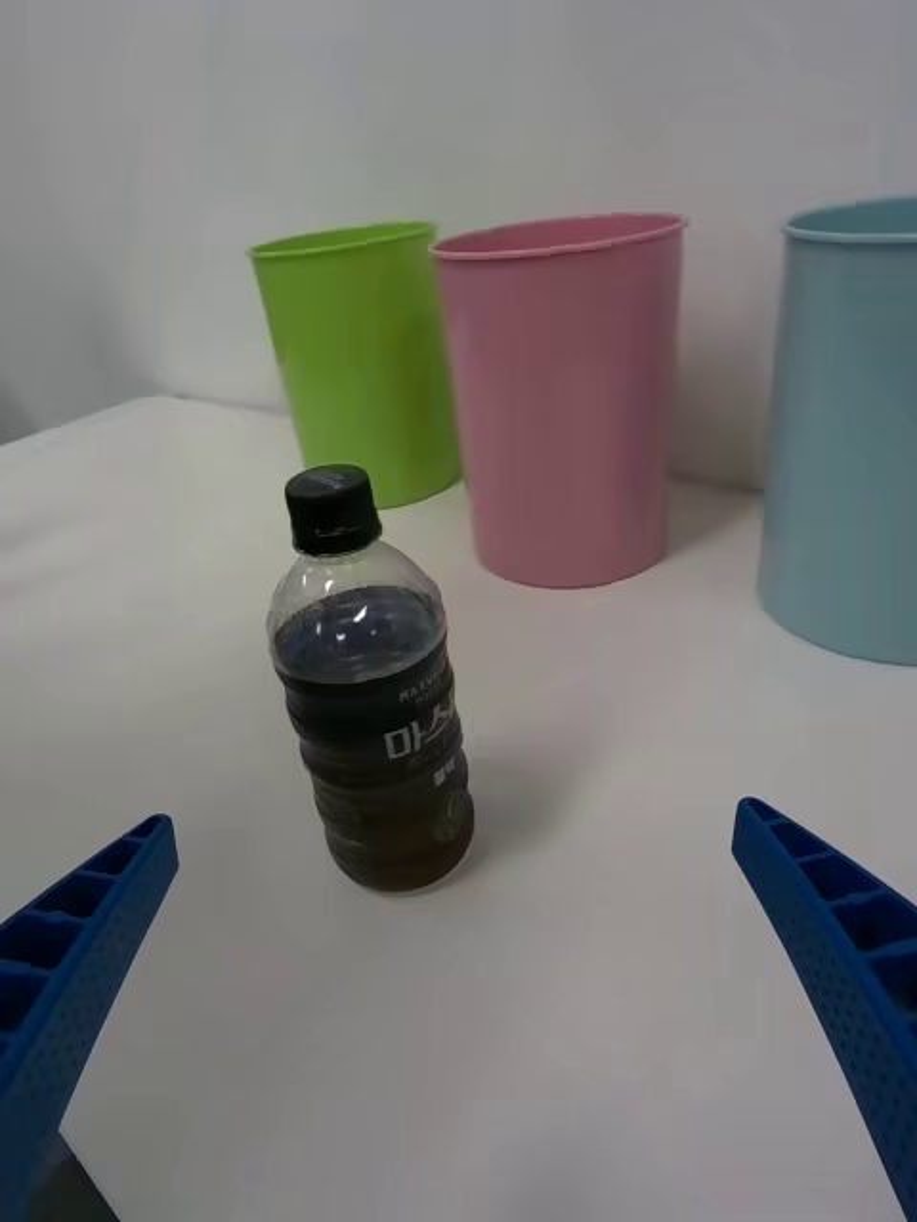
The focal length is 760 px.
Measured across, the small PET bottle near column 371, row 707 comes to 64 mm.
The longest visible dimension of the pink bin near column 560, row 394 is 264 mm.
From the image, the width of the pink bin near column 560, row 394 is estimated at 138 mm.
Comparing how far the lime green bin near column 360, row 352 and the small PET bottle near column 371, row 707 are from the camera, the farther is the lime green bin.
The distance separating the small PET bottle near column 371, row 707 and the pink bin near column 560, row 394 is roughly 264 mm.
